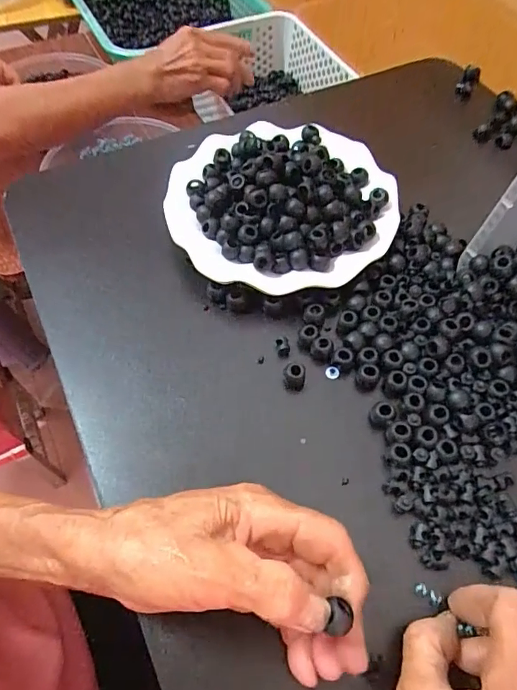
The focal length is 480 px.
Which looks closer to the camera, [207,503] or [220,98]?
[207,503]

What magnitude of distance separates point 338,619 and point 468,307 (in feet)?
0.72

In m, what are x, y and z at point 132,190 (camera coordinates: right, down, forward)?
(-0.103, -0.126, 0.390)

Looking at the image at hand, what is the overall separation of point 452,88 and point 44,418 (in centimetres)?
103.8

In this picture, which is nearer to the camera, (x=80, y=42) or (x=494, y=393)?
(x=494, y=393)

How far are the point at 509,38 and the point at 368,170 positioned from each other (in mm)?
985

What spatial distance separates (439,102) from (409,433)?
39.6 cm

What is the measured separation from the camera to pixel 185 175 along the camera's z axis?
0.39 m

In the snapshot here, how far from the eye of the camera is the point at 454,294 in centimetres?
34.0

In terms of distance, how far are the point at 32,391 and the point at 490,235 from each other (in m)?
1.07

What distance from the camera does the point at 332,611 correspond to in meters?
0.21

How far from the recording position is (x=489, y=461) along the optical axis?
289 millimetres

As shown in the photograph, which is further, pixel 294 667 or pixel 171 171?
pixel 171 171

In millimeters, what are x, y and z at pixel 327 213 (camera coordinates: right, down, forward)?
(52, -99, 358)

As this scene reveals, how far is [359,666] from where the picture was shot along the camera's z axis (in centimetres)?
21.5

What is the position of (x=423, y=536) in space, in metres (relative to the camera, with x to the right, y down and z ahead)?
(0.093, 0.107, 0.268)

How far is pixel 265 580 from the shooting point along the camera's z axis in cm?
19.8

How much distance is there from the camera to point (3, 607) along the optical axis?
0.33m

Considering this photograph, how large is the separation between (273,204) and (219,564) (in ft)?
0.83

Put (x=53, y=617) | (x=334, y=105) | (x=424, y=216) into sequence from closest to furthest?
1. (x=53, y=617)
2. (x=424, y=216)
3. (x=334, y=105)

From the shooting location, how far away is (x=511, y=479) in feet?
0.94

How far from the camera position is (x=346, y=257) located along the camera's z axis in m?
0.36

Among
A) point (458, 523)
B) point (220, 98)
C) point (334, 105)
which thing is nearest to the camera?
point (458, 523)
